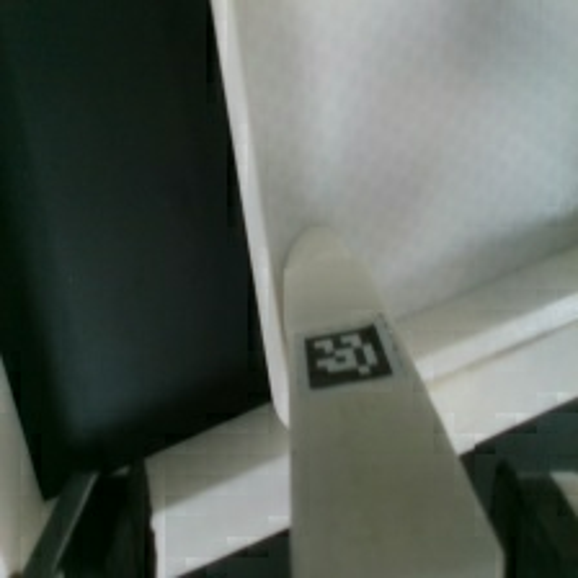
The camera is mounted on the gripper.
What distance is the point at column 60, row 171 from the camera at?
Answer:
17.6 cm
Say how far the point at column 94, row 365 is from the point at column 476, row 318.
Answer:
17.6 cm
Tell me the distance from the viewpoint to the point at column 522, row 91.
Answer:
17.9 cm
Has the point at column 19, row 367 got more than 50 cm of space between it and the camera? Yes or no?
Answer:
no
